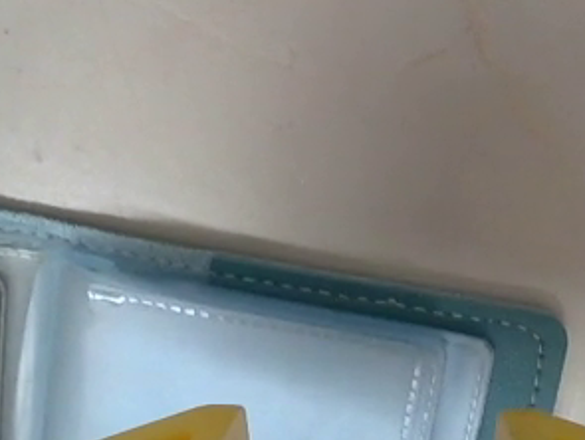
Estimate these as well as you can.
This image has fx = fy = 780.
Q: Identify whichever of the spot at x=233, y=429 and the spot at x=116, y=94 lies farther from the camera.
A: The spot at x=116, y=94.
Q: Identify whichever of the spot at x=193, y=415 and the spot at x=449, y=415 lies farther from the camera.
A: The spot at x=449, y=415.
Q: For this image, determine the depth of the spot at x=435, y=181.
A: 12.1 centimeters.
Q: Depth reading at the spot at x=104, y=308?
A: 13.6 centimeters.
Q: From where this photo was taken, how far away is the spot at x=359, y=359?
A: 13.0 centimeters.
Q: What's the 3D distance the spot at x=104, y=308 to the spot at x=449, y=415?
A: 6.1 centimeters.
